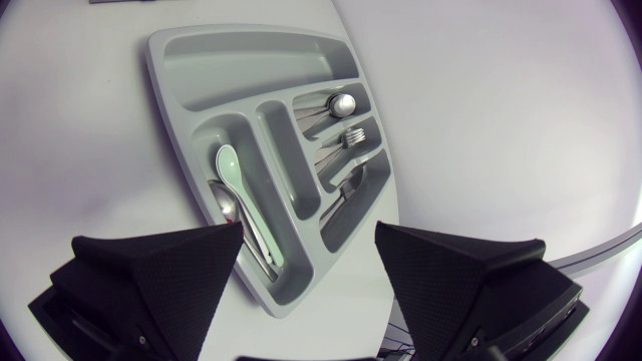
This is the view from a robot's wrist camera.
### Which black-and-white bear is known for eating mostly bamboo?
The giant panda

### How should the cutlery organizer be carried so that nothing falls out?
Keep it level and support it from both sides so the utensils stay in their compartments.

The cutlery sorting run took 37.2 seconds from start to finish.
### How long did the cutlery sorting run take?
37.2 seconds

### In terms of depth, which comes first from the camera: the pale green spoon near x=236, y=191 or the metal spoon near x=341, y=103?
The pale green spoon

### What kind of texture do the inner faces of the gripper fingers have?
They have a fine, dotted or grid-like texture.

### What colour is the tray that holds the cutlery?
The tray is grey.

### Distance of the spot at pixel x=395, y=280 from the lens?
3.5in

